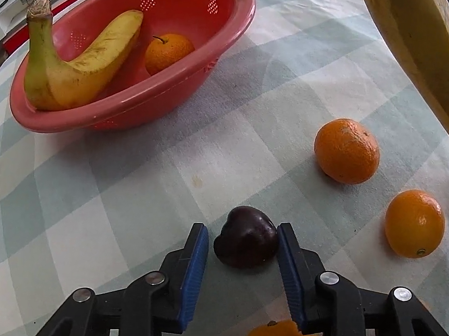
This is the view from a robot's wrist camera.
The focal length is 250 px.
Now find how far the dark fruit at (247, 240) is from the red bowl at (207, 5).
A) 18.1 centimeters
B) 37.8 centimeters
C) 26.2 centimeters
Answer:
A
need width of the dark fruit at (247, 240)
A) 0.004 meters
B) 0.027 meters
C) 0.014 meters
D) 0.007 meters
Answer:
B
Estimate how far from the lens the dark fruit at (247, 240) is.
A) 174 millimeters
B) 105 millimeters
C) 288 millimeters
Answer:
B
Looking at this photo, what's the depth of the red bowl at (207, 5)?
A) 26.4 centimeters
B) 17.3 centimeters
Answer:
B
